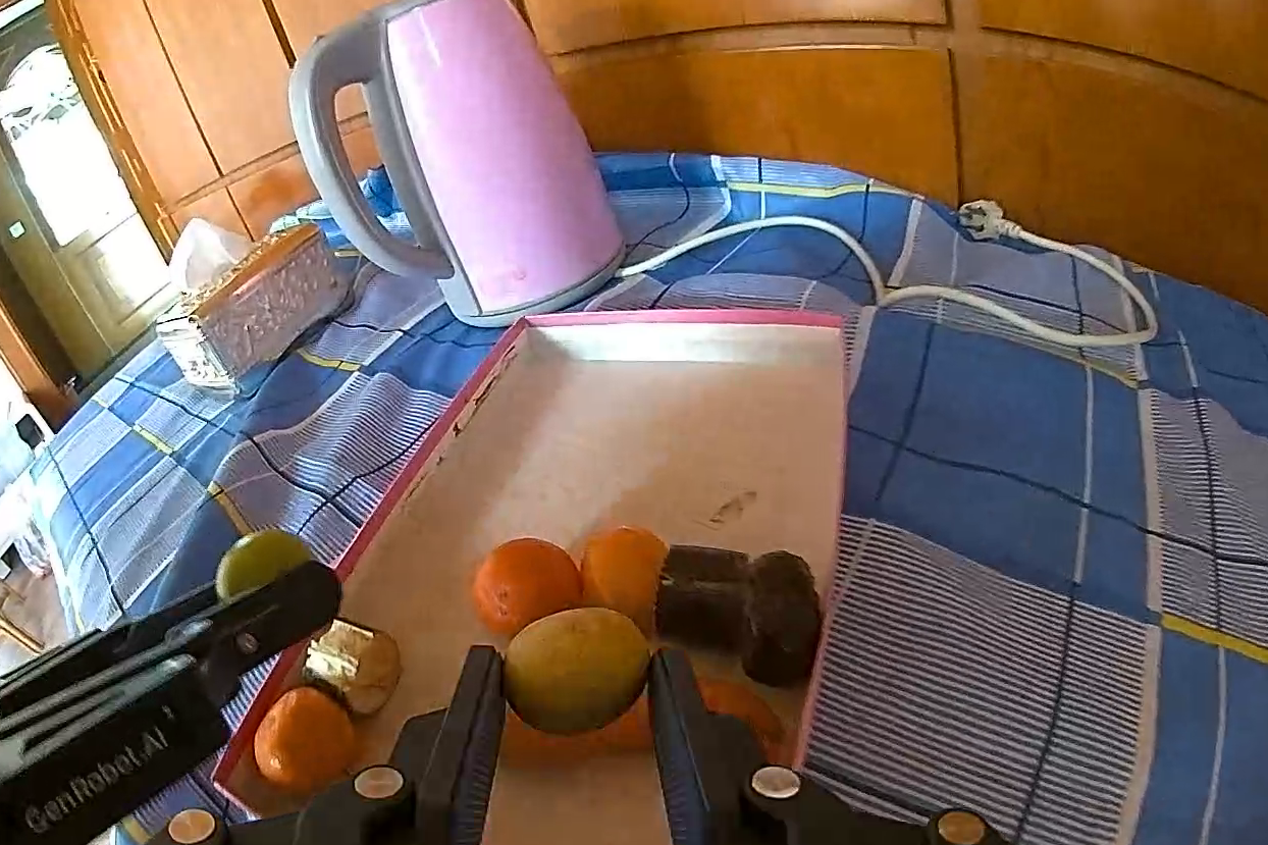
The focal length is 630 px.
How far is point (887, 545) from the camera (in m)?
0.228
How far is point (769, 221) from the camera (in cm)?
42.8
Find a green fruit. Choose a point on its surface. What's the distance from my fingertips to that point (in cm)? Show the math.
Where the fingertips would meet: at (580, 669), depth ~ 12.9 cm
Green fruit: at (574, 669), depth ~ 11.1 cm
Forward = object depth - fingertip depth = 11.1 - 12.9 = -1.8 cm
Right of the fingertips ~ -0.1 cm
Down from the fingertips ~ -0.5 cm
Straight-line distance = sqrt(forward**2 + right**2 + down**2) = sqrt((-1.8)**2 + (-0.1)**2 + (-0.5)**2) = 1.9 cm
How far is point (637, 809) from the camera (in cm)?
18.0
